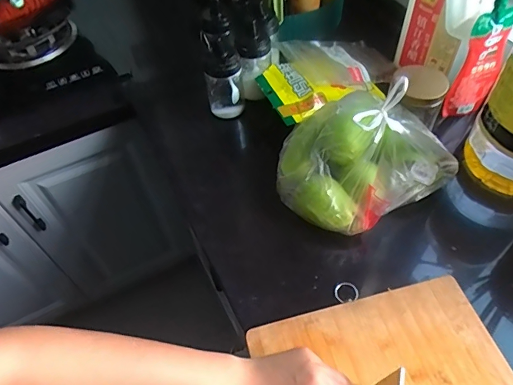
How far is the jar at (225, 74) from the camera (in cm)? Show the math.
Opposite edges: (218, 36), (227, 119)
Actual size ≈ 14.3 cm
Size in pixels = sqrt((227 - 218)^2 + (119 - 36)^2) = 83 px
Focal length ≈ 420 px
Depth = focal length * actual size / size in pixels = 420 * 14.3 / 83 = 72.4 cm
